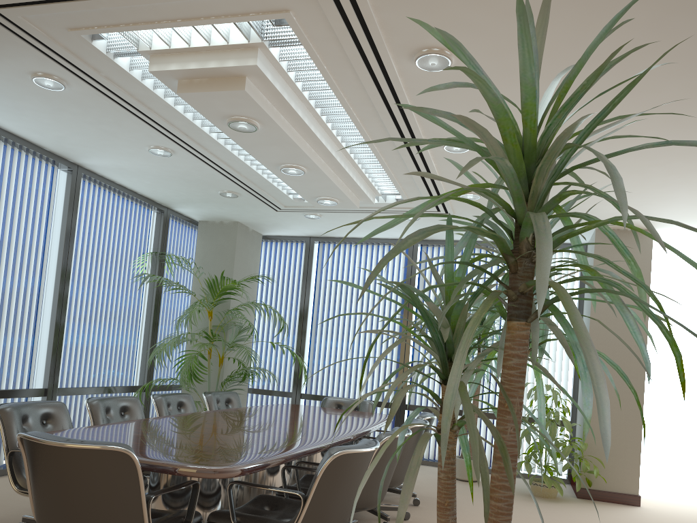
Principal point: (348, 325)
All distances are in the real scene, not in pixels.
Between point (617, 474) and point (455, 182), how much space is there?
629cm

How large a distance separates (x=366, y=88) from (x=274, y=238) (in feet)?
17.0

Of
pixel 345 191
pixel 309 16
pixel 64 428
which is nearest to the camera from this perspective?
pixel 309 16

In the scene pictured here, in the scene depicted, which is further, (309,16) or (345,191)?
(345,191)

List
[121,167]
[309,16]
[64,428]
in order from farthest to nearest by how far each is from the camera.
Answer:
[121,167]
[64,428]
[309,16]

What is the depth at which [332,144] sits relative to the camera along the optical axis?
480 centimetres

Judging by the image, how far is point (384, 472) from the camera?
4.43ft

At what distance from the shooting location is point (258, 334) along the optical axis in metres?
8.96

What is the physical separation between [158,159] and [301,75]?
7.74 feet

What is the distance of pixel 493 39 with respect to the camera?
10.3 feet

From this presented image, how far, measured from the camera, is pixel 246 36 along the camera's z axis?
11.0 feet

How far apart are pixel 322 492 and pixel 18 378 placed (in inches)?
156

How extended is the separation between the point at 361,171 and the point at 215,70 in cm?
218

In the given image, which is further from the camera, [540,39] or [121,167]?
[121,167]

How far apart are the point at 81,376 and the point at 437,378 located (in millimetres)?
4423

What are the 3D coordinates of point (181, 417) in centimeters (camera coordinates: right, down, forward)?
(-130, 72, 469)

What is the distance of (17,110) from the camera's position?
4726 millimetres

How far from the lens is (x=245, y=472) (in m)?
2.97

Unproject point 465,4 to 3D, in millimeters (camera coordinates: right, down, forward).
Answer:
(559, -1528, 2858)

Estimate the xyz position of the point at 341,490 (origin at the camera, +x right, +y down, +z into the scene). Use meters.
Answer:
(-0.04, 0.87, 3.16)

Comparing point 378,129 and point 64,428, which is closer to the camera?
point 64,428

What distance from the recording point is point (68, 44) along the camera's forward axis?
3.59 meters

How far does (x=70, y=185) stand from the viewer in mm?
5996
